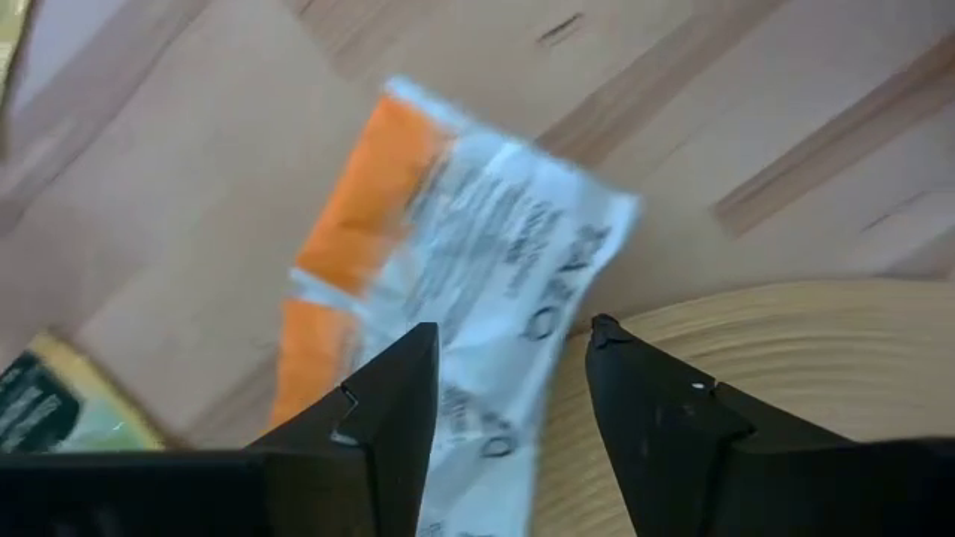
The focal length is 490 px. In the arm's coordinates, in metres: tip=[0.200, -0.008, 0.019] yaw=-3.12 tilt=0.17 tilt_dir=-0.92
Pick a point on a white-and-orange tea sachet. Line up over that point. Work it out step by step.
White-and-orange tea sachet: pixel (478, 315)
Where the gripper would land: (523, 317)
Error right in the picture ≈ -0.012 m
Error up in the picture ≈ -0.001 m
Picture right, in the arm's axes = (cos(yaw), sin(yaw)) = (cos(-3.12), sin(-3.12)) = (-1.000, -0.022)
Picture up, in the arm's axes = (-sin(yaw), cos(yaw)) = (0.022, -1.000)
Move = error right × picture right + error up × picture up = -0.012 × (-1.000, -0.022) + (-0.001) × (0.022, -1.000) = (0.012, 0.001) m
Goal = tip + move = (0.200, -0.008) + (0.012, 0.001) = (0.212, -0.007) m
Length of the move = √(0.012² + 0.001²) = 0.012 m
Already lined up (within 0.02 m)? 0.012 < 0.02, so yes
